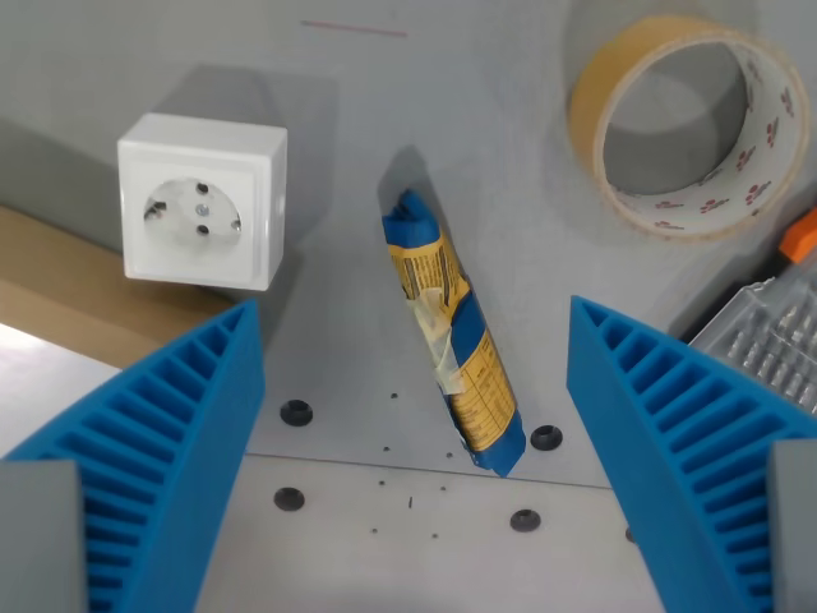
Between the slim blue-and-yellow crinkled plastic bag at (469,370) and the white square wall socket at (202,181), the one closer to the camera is the white square wall socket.
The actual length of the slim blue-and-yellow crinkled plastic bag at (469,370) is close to 15.4 centimetres.
